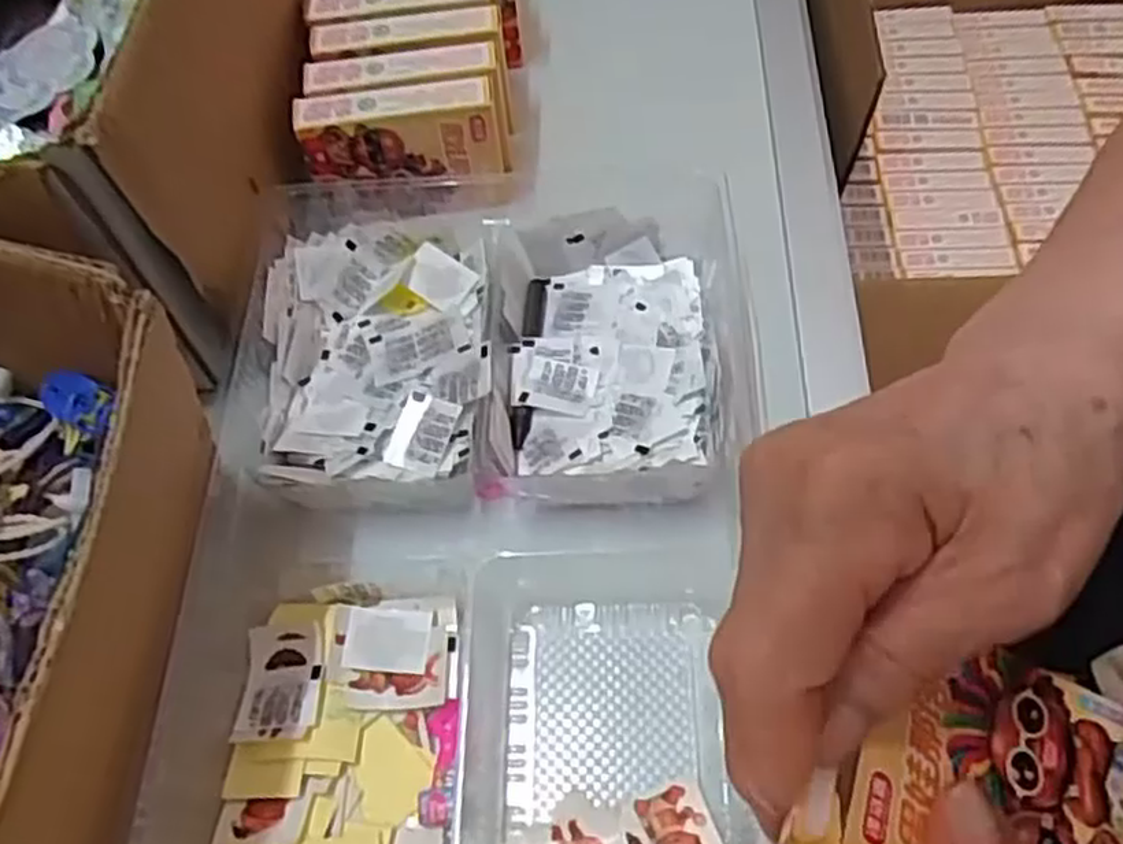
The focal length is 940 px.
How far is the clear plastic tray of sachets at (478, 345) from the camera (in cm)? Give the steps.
Opposite edges: (229, 387), (758, 383)
Real span ≈ 23.3 cm
Span in the image = √((758 - 229)² + (387 - 383)²) = 529 px
Distance = focal length × real span / span in the image = 940 × 23.3 / 529 = 41.4 cm
